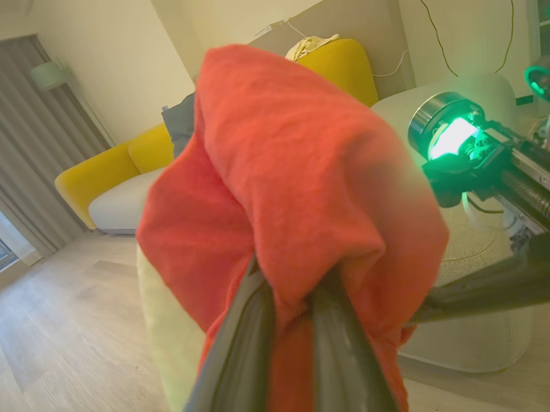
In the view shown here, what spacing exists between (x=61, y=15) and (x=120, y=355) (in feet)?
11.22

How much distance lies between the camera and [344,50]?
132.3cm

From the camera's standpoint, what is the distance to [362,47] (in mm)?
1374

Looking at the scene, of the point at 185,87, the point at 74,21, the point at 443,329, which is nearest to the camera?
the point at 443,329

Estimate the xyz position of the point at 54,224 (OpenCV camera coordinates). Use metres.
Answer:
(-2.331, 0.189, 3.102)

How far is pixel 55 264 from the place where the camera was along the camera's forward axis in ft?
8.54

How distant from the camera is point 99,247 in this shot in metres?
2.43

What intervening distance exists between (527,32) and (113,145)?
401.3 cm

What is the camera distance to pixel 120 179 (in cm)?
270.0

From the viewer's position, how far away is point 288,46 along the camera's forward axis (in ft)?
5.33

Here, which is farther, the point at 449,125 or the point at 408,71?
the point at 408,71

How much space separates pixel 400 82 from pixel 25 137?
3.67 meters

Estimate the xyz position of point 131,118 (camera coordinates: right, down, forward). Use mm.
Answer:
(-1537, -947, 3075)

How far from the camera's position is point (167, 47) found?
2.26 m

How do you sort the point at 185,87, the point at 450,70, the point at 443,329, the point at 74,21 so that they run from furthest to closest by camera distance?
the point at 74,21
the point at 185,87
the point at 450,70
the point at 443,329

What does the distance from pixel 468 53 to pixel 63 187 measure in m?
3.17

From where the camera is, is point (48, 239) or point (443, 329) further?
point (48, 239)

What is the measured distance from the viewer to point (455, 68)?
138.2 centimetres

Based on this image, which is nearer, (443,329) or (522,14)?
(443,329)

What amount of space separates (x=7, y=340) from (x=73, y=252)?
112.5 centimetres

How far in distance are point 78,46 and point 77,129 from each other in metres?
0.91

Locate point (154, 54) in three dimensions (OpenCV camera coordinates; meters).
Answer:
(-1.011, -1.284, 2.372)

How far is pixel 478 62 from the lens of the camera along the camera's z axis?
4.287 ft
